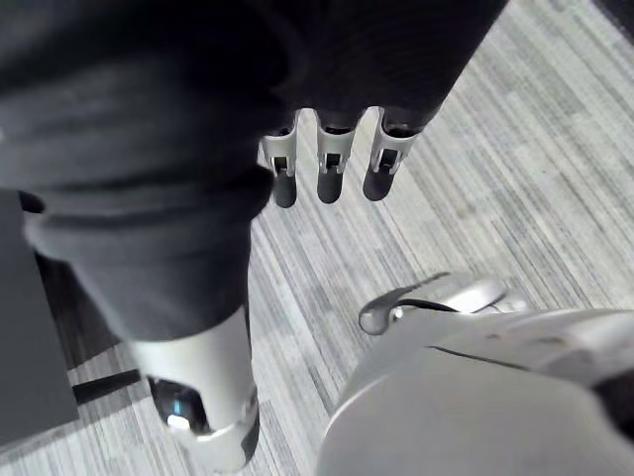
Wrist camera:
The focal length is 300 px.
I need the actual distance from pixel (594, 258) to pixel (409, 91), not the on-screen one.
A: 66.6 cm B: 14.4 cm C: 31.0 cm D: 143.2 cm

A: 66.6 cm

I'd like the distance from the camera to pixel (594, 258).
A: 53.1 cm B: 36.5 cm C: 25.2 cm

A: 53.1 cm

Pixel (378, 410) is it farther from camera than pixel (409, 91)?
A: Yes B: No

A: Yes

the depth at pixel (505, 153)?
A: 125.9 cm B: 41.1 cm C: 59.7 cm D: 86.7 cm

C: 59.7 cm

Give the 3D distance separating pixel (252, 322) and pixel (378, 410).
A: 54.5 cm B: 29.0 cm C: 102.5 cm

A: 54.5 cm

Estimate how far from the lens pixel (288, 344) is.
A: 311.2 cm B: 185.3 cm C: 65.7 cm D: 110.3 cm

C: 65.7 cm

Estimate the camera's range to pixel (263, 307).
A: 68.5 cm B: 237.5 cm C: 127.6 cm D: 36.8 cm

A: 68.5 cm

